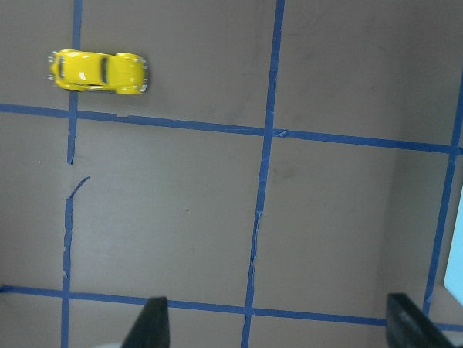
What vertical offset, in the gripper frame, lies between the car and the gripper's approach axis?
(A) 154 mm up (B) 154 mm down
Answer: A
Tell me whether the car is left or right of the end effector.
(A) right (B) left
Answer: B
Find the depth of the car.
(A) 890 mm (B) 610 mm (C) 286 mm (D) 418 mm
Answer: D
